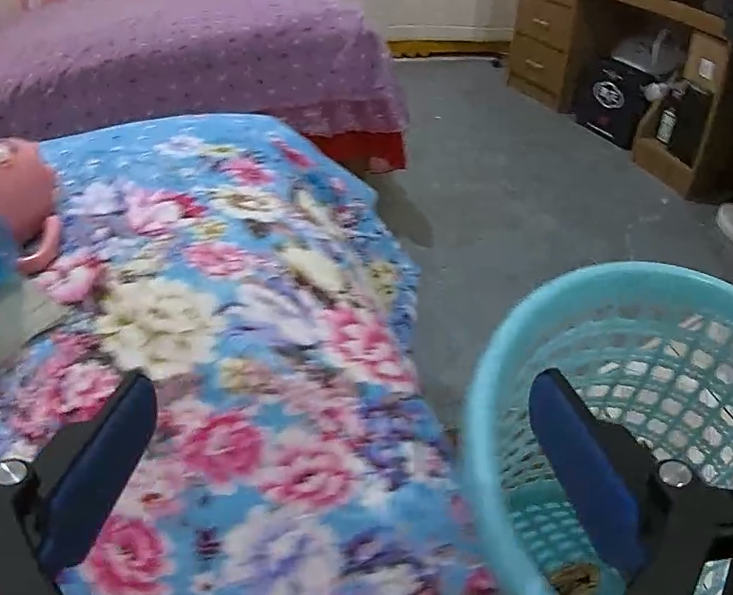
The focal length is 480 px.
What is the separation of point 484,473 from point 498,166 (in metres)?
1.42

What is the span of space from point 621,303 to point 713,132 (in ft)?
4.75

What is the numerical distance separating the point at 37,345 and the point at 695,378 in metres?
0.41

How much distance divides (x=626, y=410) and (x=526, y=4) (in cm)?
209.1

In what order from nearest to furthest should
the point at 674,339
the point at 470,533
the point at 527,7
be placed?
the point at 470,533 < the point at 674,339 < the point at 527,7

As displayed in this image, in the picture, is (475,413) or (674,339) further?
(674,339)

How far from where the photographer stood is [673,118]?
53.89 inches

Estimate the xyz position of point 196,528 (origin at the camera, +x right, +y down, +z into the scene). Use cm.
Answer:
(-5.8, 8.4, 14.9)

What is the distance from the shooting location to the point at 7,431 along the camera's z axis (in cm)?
16.8

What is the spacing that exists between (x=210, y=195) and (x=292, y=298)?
0.375ft

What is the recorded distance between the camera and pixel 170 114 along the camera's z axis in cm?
85.6

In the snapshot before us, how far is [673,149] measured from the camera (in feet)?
4.56

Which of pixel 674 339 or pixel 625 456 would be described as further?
pixel 674 339

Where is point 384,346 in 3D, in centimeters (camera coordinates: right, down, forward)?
(0.9, 2.3, 22.9)

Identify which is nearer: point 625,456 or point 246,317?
point 625,456

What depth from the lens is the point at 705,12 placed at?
1.02 metres

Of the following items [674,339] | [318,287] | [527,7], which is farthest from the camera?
[527,7]

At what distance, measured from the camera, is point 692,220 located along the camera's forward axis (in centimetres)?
126.3

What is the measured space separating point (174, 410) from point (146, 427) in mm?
87

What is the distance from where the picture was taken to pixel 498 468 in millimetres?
167

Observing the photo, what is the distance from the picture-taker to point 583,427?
0.292 feet

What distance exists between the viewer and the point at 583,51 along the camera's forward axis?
1.68 meters

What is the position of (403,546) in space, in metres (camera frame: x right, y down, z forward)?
(0.014, 0.087, 0.151)
